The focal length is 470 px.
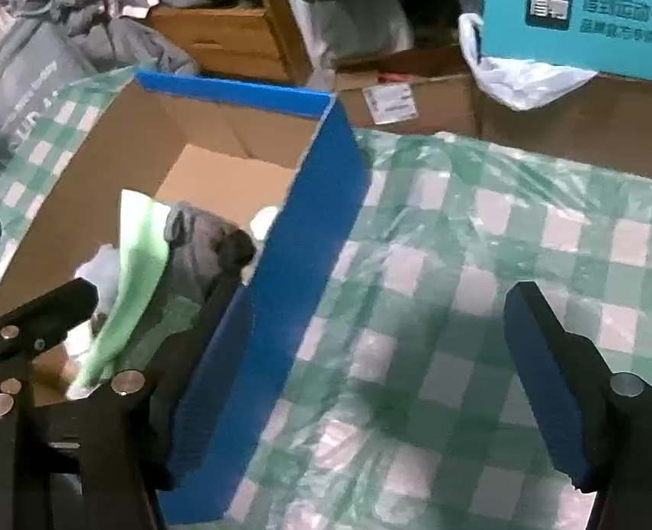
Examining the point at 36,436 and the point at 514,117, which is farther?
the point at 514,117

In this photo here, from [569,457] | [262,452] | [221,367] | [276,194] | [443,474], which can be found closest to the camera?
[569,457]

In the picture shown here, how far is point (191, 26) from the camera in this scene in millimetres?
911

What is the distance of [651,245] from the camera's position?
0.31 meters

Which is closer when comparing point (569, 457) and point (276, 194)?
point (569, 457)

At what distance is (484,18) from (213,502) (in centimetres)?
53.1

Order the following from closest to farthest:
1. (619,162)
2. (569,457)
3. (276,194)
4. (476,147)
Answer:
(569,457) < (476,147) < (276,194) < (619,162)

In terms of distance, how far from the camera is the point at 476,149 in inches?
14.41

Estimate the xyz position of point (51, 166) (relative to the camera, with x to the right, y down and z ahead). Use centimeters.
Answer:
(-37.4, -11.2, 55.3)

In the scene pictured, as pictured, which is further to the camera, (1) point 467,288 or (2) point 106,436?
(1) point 467,288

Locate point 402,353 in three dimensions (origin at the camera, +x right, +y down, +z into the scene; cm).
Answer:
(5.2, 6.3, 32.8)

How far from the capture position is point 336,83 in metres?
0.83

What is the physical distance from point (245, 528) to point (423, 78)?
0.72 meters

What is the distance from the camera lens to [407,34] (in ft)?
2.65

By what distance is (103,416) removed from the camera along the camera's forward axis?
7.7 cm

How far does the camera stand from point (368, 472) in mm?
301

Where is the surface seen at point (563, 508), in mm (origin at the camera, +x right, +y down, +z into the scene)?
(152, 175, 264)

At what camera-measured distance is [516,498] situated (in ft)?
0.91

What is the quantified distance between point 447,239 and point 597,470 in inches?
11.64

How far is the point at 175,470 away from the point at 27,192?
24.10 inches

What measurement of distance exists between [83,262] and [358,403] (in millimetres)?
280

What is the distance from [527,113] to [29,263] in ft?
1.98

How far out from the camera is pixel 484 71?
0.49m
